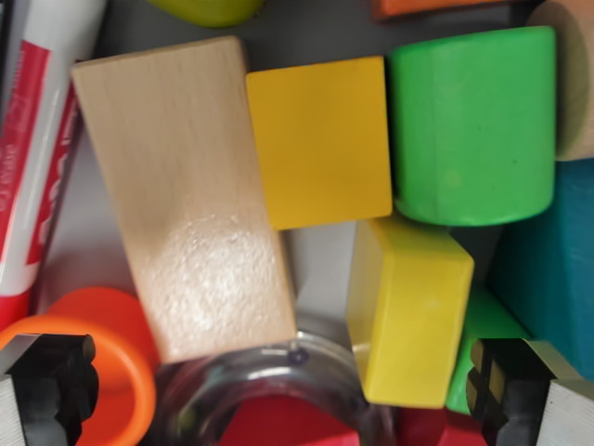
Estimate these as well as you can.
the yellow cube at 318,115 grip opening (mm) = 33
